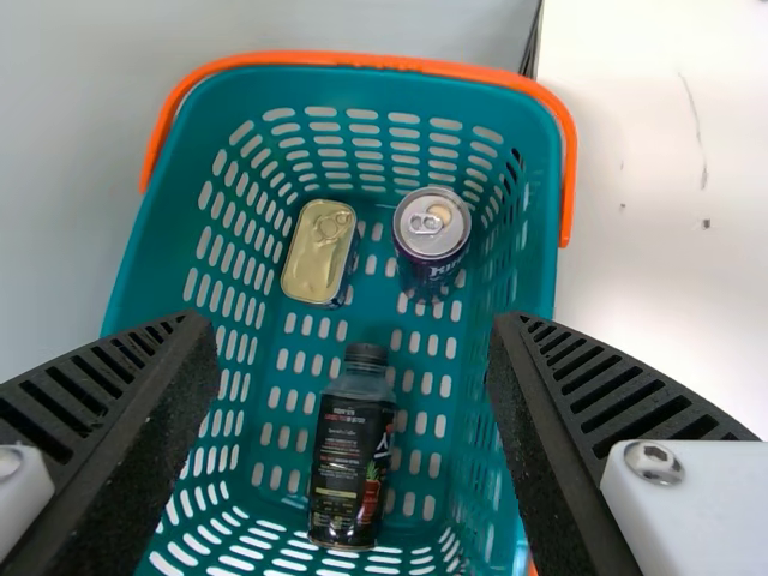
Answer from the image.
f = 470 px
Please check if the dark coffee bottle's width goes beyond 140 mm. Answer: Nope
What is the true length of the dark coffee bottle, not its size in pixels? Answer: 162 mm
